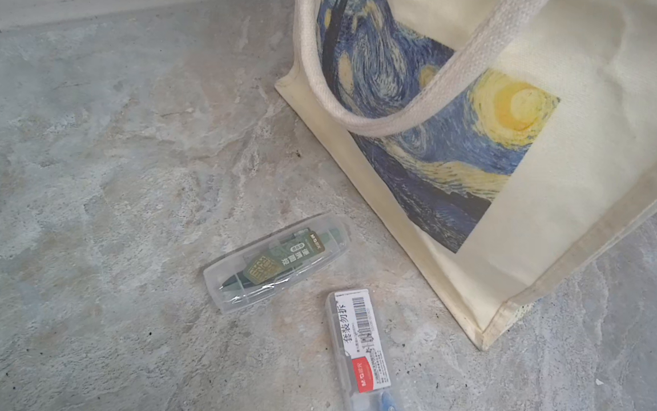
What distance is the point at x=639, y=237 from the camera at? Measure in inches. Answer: 16.5 in
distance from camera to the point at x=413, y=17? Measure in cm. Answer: 20.8 cm
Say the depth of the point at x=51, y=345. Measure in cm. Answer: 28.2 cm
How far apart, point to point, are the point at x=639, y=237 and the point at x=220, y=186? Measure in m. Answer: 0.466 m
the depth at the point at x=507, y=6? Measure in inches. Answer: 6.1 in
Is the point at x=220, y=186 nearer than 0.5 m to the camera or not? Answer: yes
